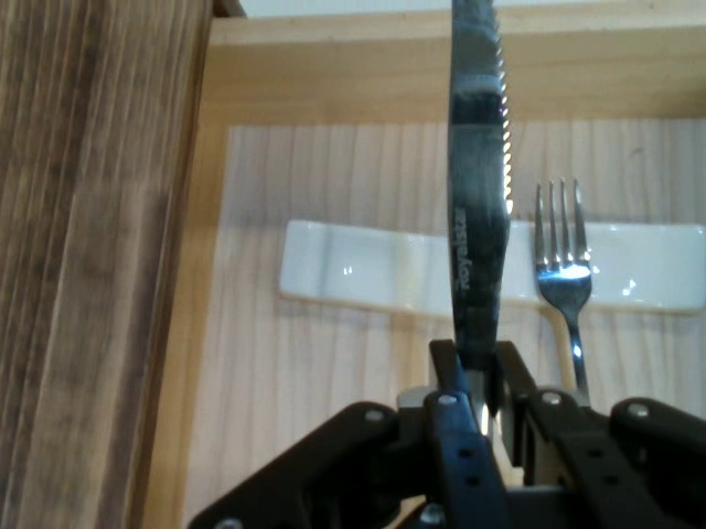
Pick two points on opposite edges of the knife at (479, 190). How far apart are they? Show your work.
True size ≈ 1.4 cm
Opposite edges: (448, 190), (510, 190)
Size in pixels = 510 − 448 = 62 px
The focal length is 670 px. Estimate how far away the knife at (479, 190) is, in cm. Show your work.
Distance = focal length × true size ÷ size in pixels = 670 × 1.4 ÷ 62 = 15.1 cm
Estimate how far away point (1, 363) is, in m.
0.30
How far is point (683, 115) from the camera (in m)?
0.37
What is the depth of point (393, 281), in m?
0.38
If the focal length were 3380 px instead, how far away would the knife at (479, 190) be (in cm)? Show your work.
Distance = focal length × true size ÷ size in pixels = 3380 × 1.4 ÷ 62 = 76.3 cm
